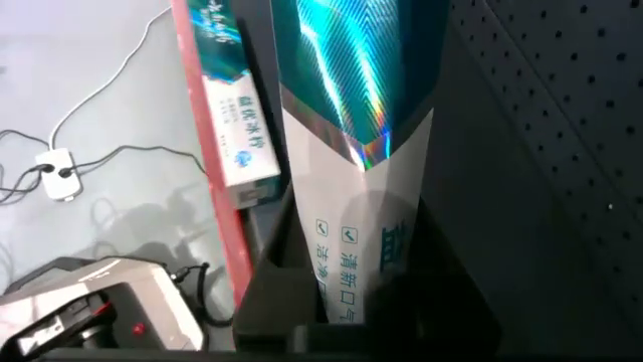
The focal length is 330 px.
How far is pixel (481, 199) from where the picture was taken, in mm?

Pixel (481, 199) sits about 306 mm away.

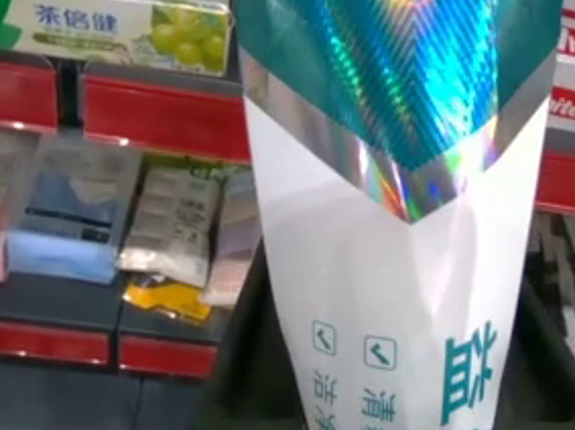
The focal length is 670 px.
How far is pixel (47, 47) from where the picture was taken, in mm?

Pixel (47, 47) sits about 386 mm away.

